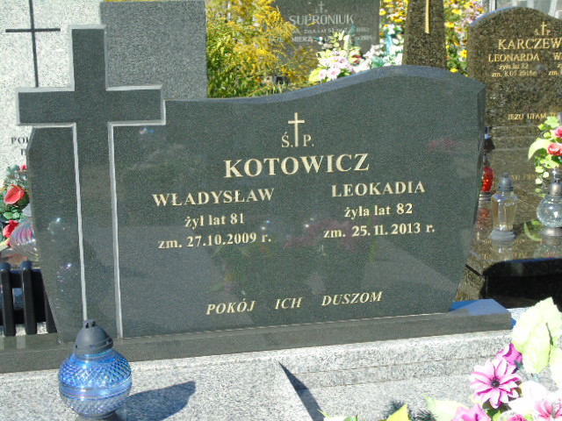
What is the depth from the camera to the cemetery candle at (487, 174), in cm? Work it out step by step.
Edges: (488, 154), (483, 201)
Real size across the view ≈ 19.4 cm
Size in the image = √((488 - 483)² + (201 - 154)²) = 47 px
Focal length ≈ 1000 px
Distance from the camera = focal length · real size / size in the image = 1000 · 19.4 / 47 = 412.8 cm
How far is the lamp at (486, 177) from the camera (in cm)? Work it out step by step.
Edges: (488, 154), (483, 201)
Real size across the view ≈ 19.5 cm
Size in the image = √((488 - 483)² + (201 - 154)²) = 47 px
Distance from the camera = focal length · real size / size in the image = 1000 · 19.5 / 47 = 414.9 cm
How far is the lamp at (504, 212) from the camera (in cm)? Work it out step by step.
Edges: (505, 175), (503, 241)
Real size across the view ≈ 23.9 cm
Size in the image = √((505 - 503)² + (241 - 175)²) = 66 px
Distance from the camera = focal length · real size / size in the image = 1000 · 23.9 / 66 = 362.1 cm
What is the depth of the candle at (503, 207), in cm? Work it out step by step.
Edges: (505, 174), (503, 241)
Real size across the view ≈ 23.9 cm
Size in the image = √((505 - 503)² + (241 - 174)²) = 67 px
Distance from the camera = focal length · real size / size in the image = 1000 · 23.9 / 67 = 356.7 cm
